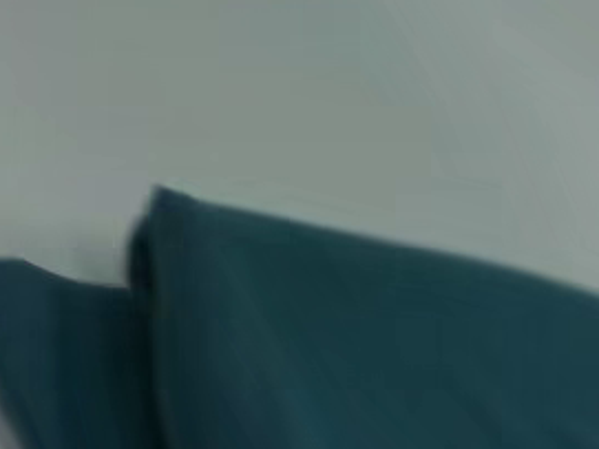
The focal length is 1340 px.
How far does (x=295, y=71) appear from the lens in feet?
1.766

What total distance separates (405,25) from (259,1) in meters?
0.092

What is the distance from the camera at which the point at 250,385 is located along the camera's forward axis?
306 millimetres

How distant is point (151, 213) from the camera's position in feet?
1.150

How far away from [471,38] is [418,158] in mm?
169

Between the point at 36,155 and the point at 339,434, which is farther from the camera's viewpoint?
the point at 36,155

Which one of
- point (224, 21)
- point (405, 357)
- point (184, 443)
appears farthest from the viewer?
point (224, 21)

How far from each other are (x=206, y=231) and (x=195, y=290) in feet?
0.074

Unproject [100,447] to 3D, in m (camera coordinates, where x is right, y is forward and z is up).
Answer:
(-0.045, 0.301, -0.050)

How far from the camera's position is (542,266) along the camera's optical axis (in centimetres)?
48.8

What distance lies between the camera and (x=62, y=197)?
382mm

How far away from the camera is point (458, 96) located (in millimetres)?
598

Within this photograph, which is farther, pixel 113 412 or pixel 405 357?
pixel 405 357

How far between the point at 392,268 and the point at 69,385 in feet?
0.429

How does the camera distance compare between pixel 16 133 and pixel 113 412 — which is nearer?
pixel 113 412

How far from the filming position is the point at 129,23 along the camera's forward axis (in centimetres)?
50.4

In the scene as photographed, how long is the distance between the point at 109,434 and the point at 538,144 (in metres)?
0.332

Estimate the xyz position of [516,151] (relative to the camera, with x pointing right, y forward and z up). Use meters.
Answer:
(0.090, 0.572, 0.031)

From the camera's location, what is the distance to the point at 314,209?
44.7cm

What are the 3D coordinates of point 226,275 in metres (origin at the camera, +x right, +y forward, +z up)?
(-0.018, 0.335, -0.013)

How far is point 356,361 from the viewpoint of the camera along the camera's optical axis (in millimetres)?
361

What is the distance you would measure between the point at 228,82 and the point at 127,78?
48mm

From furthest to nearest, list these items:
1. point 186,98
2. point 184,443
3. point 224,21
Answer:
1. point 224,21
2. point 186,98
3. point 184,443
